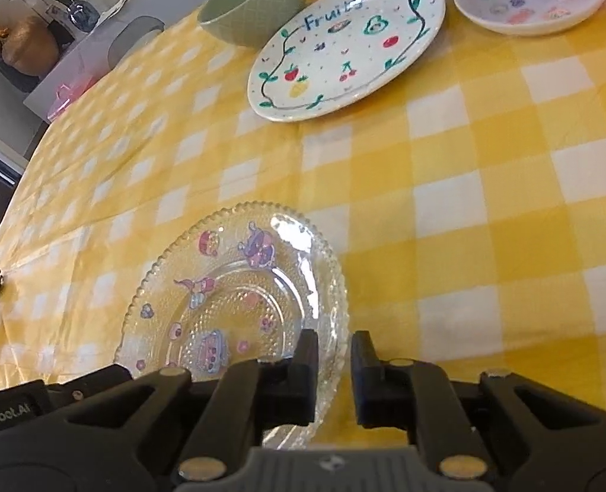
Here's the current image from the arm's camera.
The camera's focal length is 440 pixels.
Work out how far the surface at (385, 382) is from the camera's viewpoint. Report lengths in inches.
Answer:
roughly 4in
Depth estimate for the surface at (29, 77), please. Report lengths in inches.
Answer:
roughly 80in
How far apart are the surface at (558, 219) and the surface at (385, 382) in real space, point to point, in inches?
Answer:
roughly 4in
Does the surface at (558, 219) appear closer to the camera than the surface at (123, 95) in this picture? (yes/no)
Answer:
yes
Let me know the depth of the surface at (69, 196). Report lengths in inches.
Answer:
roughly 17in
Compute the norm of the vector from the surface at (69, 196) to the surface at (123, 95). Report lengths in inches.
Answer:
roughly 6in
